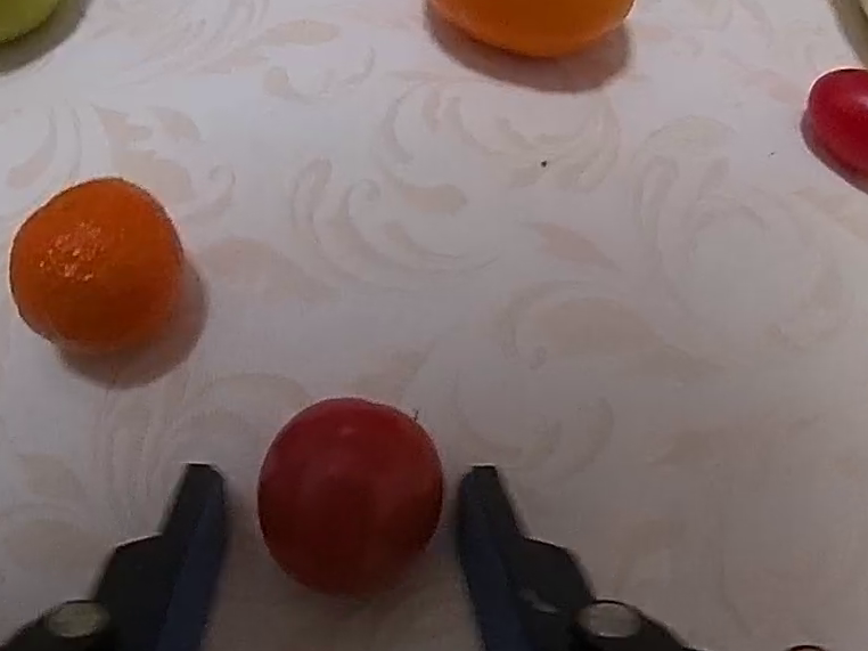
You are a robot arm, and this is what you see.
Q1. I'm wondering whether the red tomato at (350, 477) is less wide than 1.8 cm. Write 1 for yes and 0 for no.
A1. 0

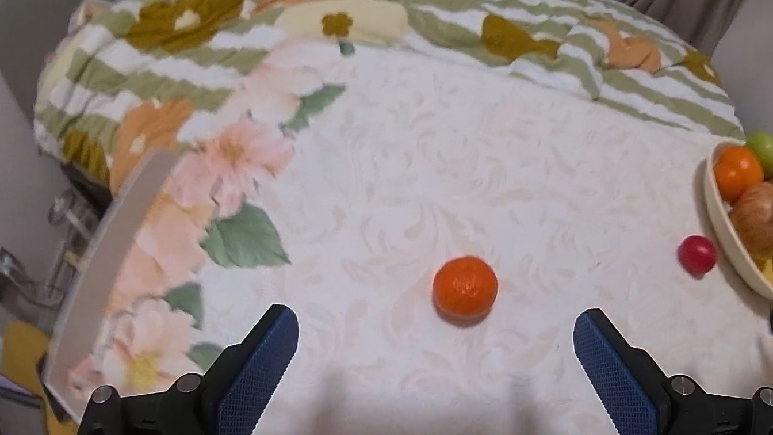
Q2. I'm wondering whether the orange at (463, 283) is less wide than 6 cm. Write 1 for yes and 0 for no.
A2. 1

